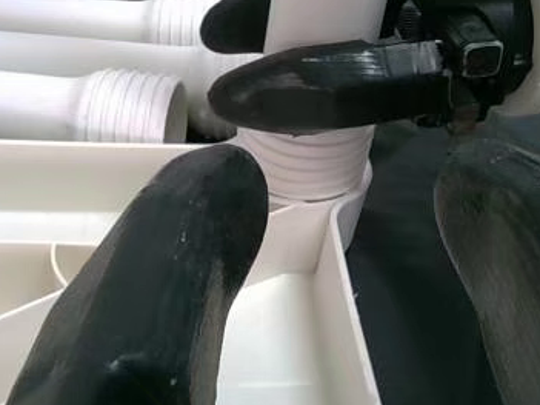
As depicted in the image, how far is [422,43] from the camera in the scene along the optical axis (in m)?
0.187

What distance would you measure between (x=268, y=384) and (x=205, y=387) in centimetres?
13.7

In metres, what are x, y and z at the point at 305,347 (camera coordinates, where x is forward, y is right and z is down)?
(0.212, 0.012, 0.048)

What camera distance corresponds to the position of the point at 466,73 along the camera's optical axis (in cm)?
18.8

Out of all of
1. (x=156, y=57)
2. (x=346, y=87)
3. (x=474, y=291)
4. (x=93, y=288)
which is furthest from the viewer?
(x=156, y=57)

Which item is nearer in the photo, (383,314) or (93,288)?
(93,288)

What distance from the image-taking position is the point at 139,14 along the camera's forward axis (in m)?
0.345

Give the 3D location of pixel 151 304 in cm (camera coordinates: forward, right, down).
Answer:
(6.2, -1.1, 1.0)

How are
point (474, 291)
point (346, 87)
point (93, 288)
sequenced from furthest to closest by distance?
point (346, 87)
point (474, 291)
point (93, 288)

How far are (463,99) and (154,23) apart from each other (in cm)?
19.9

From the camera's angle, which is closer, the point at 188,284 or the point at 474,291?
the point at 188,284

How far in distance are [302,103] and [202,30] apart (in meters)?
0.087

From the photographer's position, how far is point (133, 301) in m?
0.063

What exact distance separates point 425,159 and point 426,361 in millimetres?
129

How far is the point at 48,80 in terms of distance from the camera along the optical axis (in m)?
0.277

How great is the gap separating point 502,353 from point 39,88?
0.245 m

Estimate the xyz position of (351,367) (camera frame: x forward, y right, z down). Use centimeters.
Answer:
(18.8, 2.4, 4.8)

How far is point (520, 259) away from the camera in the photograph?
0.072 m

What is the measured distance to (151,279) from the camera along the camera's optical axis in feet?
0.212

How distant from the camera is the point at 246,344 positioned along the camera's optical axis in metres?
0.212

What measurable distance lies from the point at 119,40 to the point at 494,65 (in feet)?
0.737

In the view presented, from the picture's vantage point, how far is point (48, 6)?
0.354 metres

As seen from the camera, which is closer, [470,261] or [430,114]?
[470,261]
